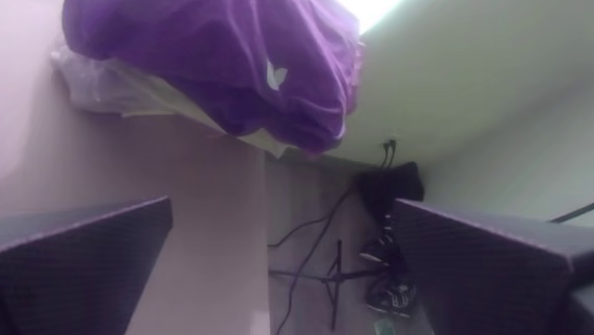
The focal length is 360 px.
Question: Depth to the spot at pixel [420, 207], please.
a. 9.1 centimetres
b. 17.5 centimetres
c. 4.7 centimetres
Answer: a.

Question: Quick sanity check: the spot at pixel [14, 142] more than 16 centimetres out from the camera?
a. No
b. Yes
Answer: b.

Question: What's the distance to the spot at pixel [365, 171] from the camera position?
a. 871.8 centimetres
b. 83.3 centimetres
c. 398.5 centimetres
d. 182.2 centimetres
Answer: d.

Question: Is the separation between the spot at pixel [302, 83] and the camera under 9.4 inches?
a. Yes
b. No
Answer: b.

